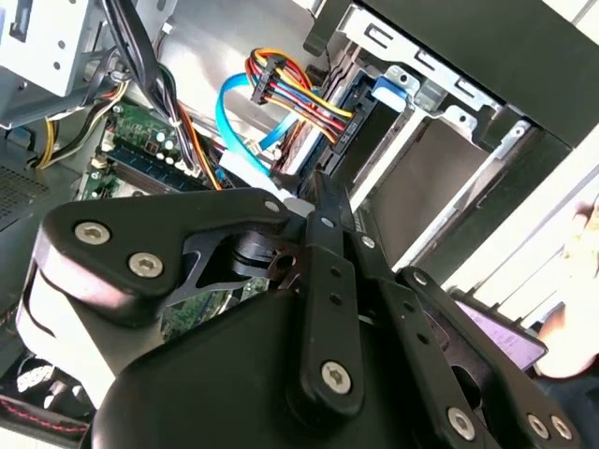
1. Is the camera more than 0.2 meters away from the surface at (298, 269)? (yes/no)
No.
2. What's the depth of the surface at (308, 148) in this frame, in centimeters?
20.2 centimeters.
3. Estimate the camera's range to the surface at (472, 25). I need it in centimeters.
14.7 centimeters.
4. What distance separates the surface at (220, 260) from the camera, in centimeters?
10.8 centimeters.
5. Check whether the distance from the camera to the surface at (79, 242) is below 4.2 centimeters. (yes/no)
No.
